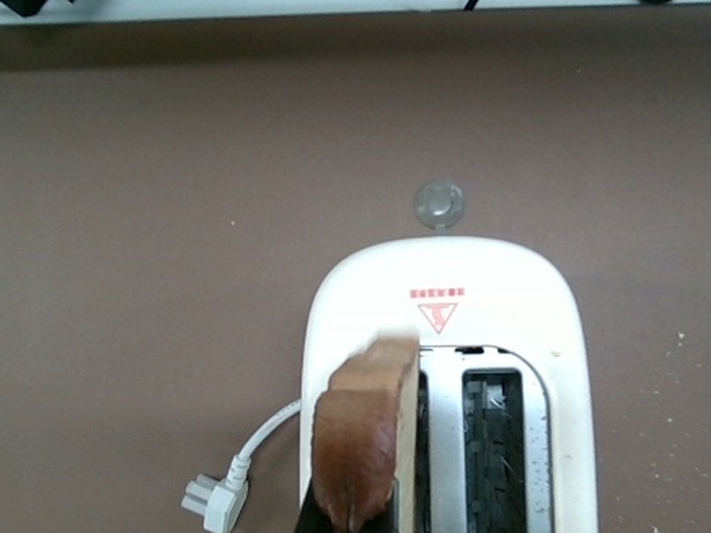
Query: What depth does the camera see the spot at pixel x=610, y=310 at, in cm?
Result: 42.4 cm.
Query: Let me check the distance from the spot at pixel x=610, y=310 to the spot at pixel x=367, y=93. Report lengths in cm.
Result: 23.1 cm.
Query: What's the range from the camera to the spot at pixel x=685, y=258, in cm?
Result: 42.2 cm.
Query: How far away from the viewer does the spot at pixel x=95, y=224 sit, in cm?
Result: 47.0 cm.
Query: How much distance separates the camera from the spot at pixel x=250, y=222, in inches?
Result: 18.0 in.
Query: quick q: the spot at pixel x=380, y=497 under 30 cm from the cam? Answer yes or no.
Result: Yes.
